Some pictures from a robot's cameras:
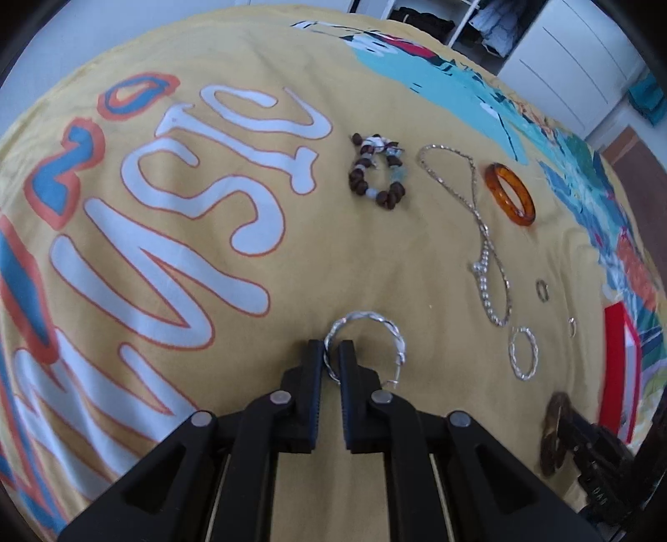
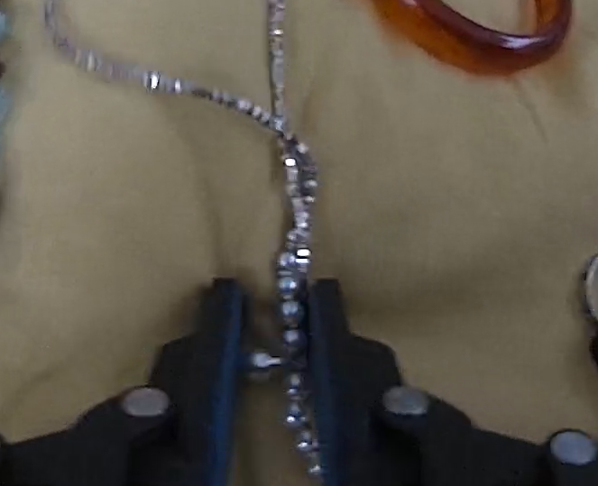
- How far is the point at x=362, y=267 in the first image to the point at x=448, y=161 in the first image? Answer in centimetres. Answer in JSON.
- {"result_cm": 14.8}
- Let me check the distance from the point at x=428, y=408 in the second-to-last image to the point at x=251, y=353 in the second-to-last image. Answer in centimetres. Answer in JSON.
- {"result_cm": 8.6}
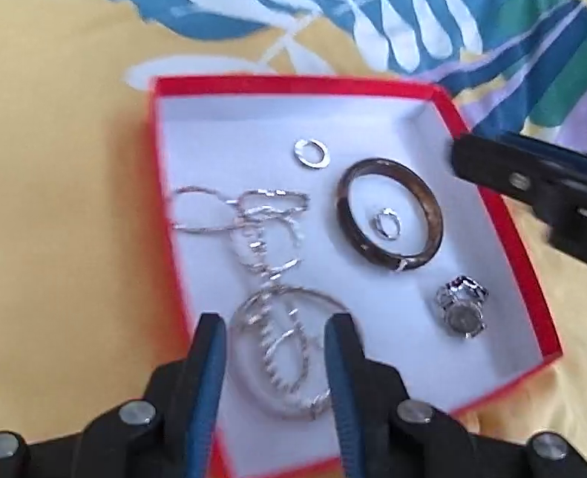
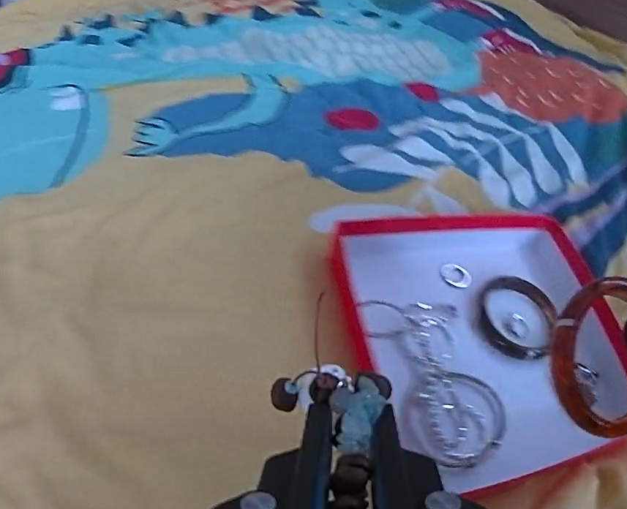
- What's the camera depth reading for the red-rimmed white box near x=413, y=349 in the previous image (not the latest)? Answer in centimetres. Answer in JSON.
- {"result_cm": 24.5}
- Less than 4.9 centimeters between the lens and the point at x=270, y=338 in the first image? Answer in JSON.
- {"result": false}
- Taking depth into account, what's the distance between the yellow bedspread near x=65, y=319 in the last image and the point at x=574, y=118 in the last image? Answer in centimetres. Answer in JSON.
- {"result_cm": 62.9}
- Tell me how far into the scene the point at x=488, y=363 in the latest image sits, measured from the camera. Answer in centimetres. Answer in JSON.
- {"result_cm": 29.7}
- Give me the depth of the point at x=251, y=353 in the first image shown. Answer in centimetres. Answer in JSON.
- {"result_cm": 9.3}
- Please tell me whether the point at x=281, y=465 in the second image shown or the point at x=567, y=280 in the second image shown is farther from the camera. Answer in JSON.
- {"result": "point at x=567, y=280 in the second image shown"}
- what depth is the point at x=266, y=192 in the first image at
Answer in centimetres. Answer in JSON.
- {"result_cm": 12.6}
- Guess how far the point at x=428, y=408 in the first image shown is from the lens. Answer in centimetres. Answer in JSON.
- {"result_cm": 10.6}
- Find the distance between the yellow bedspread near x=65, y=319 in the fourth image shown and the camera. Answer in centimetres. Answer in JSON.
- {"result_cm": 28.2}
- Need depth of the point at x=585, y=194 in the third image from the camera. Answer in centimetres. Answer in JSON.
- {"result_cm": 10.0}
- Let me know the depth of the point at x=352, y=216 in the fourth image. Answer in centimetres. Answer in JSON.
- {"result_cm": 37.6}
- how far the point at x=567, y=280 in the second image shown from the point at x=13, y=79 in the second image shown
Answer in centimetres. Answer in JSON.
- {"result_cm": 14.0}
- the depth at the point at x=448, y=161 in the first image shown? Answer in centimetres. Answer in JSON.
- {"result_cm": 19.1}
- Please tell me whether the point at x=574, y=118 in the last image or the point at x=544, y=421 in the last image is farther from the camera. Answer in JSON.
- {"result": "point at x=574, y=118 in the last image"}
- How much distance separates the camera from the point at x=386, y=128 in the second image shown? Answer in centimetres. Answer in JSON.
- {"result_cm": 12.5}
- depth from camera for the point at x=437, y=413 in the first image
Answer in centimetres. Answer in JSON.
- {"result_cm": 10.7}
